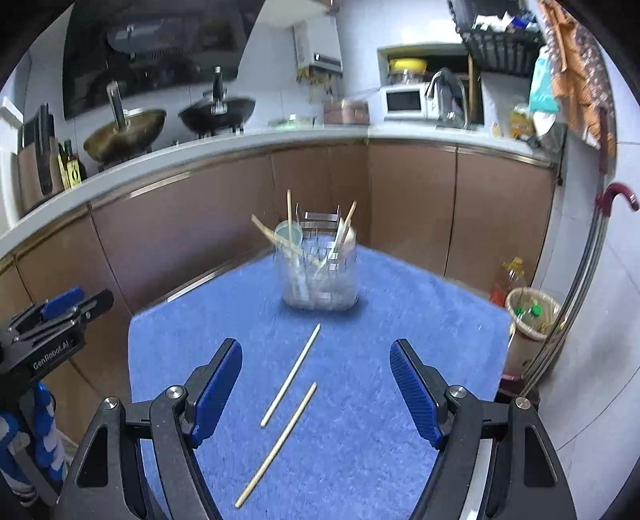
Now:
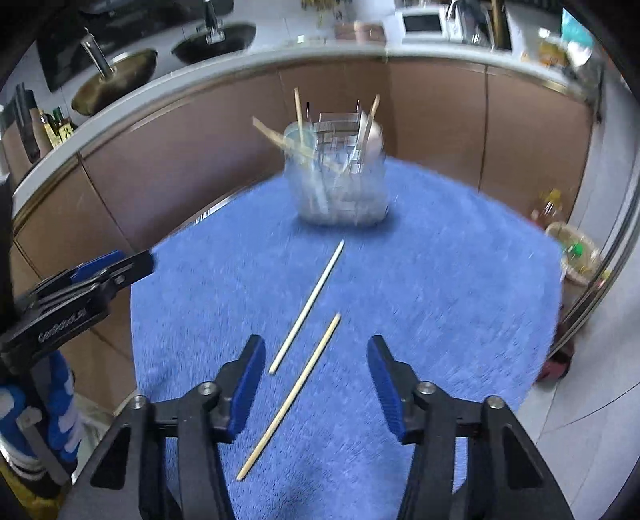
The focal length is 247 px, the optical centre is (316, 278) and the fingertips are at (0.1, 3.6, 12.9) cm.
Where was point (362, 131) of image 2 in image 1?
[339, 235]
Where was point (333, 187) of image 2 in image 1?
[313, 280]
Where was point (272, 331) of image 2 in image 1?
[262, 394]
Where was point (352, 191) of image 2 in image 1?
[328, 283]
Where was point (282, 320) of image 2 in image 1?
[270, 386]
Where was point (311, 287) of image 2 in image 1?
[293, 361]
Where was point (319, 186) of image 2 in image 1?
[301, 278]
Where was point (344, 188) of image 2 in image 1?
[322, 281]
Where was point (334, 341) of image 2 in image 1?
[312, 403]
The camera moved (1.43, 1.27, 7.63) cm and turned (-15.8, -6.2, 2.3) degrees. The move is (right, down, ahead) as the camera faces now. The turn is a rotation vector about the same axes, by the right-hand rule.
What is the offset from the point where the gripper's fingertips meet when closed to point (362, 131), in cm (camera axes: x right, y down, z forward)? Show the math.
In image 1: (339, 235)
Lens distortion: too large to triangulate
Estimated depth: about 26.9 cm
Right of the camera: about 5.8 cm
Down from the camera: about -18.6 cm
Offset = (right, down, depth) - fingertips = (5.8, -18.6, 26.9) - (0.1, 3.6, 12.9) = (5.7, -22.2, 14.0) cm
Is that point where the fingertips would close? no
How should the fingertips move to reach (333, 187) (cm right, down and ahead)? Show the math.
In image 1: (313, 280)
Lens distortion: too large to triangulate
Estimated depth: about 30.9 cm
Right of the camera: about 2.3 cm
Down from the camera: about -12.0 cm
Offset = (right, down, depth) - fingertips = (2.3, -12.0, 30.9) - (0.1, 3.6, 12.9) = (2.2, -15.6, 18.0) cm
Is that point where the fingertips would close? no
